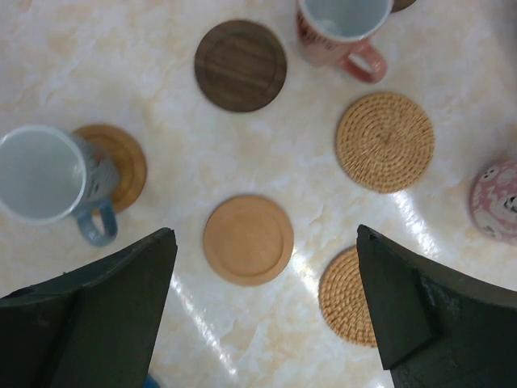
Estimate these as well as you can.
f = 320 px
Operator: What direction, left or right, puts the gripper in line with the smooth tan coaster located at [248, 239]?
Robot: I'd say left.
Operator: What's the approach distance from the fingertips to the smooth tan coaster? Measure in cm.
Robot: Approximately 8.6 centimetres.
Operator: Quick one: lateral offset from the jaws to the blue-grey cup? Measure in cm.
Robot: 19.4 centimetres to the left.
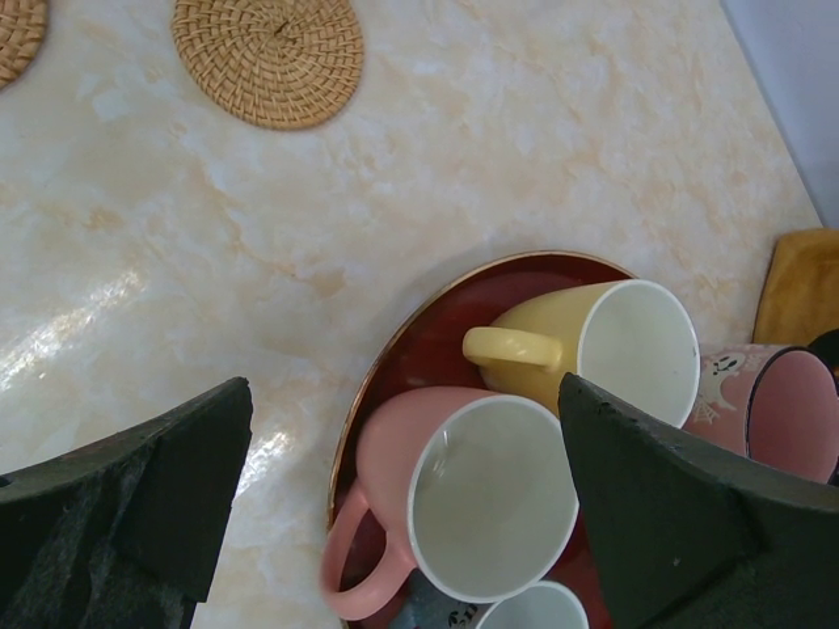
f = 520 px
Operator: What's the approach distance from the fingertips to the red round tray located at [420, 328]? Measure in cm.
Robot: Approximately 10.5 centimetres.
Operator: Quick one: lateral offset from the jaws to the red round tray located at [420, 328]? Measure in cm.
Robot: 0.4 centimetres to the right.
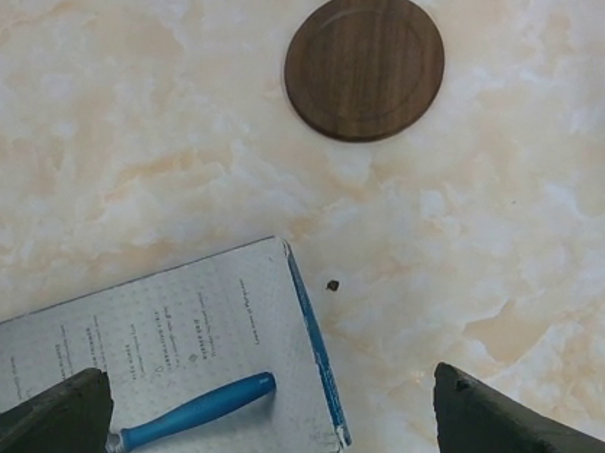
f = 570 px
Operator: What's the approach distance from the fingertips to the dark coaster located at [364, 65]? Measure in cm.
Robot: Approximately 23.1 centimetres.
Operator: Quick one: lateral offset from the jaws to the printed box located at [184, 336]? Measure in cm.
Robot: 4.3 centimetres to the left.
